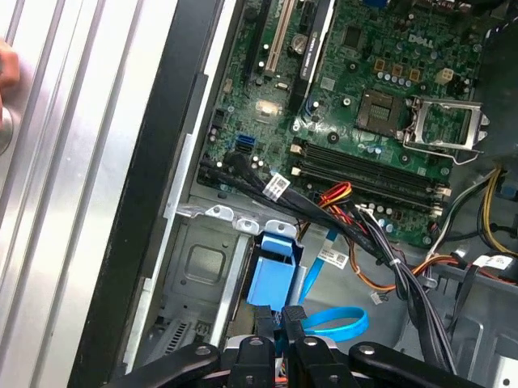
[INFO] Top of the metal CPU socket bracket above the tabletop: 37mm
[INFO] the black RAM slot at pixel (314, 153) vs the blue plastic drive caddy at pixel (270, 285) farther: the black RAM slot
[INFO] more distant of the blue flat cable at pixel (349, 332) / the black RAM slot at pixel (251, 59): the black RAM slot
